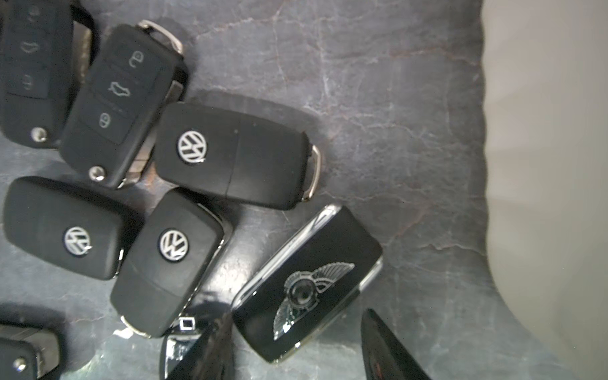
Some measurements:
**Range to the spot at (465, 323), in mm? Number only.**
100

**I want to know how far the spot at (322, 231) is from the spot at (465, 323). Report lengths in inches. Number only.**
2.9

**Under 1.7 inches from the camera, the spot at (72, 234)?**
nope

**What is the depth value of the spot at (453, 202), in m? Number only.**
0.096

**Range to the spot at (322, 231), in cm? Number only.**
8.9

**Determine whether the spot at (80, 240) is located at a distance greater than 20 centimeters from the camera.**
nope

